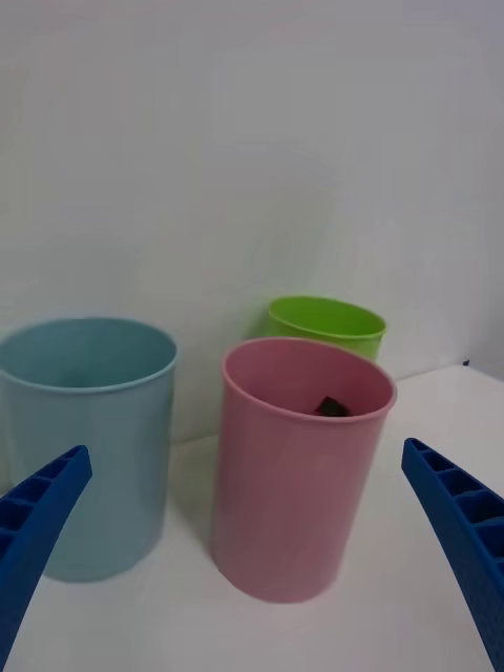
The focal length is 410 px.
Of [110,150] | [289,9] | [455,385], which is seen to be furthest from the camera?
[455,385]

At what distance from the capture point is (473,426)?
2.504ft

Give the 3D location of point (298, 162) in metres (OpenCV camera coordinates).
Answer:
(0.065, -0.237, 0.553)

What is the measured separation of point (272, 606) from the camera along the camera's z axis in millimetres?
405

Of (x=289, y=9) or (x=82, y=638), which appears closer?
(x=82, y=638)

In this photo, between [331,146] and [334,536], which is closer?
[334,536]

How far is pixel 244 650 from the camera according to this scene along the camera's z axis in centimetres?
36.5

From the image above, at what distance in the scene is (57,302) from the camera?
45.8 cm

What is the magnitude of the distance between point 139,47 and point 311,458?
426 mm

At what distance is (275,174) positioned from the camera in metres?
0.54

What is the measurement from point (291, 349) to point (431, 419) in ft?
1.46

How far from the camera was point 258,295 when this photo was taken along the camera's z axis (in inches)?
23.80

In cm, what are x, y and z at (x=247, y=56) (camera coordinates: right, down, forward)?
(-0.4, -32.1, 46.5)

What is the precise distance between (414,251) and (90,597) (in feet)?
2.36

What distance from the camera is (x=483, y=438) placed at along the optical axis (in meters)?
0.73

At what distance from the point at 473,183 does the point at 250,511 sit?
741mm

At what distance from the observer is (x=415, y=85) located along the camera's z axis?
2.002 feet

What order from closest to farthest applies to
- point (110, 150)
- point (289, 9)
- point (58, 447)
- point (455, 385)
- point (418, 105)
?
point (58, 447) → point (110, 150) → point (289, 9) → point (418, 105) → point (455, 385)

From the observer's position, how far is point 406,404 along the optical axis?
2.677 ft

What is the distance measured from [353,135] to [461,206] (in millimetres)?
331

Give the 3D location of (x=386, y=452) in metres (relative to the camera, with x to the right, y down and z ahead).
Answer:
(0.221, 0.184, 0.666)

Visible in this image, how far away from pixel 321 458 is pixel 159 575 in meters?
0.23

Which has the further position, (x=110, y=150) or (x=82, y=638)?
(x=110, y=150)
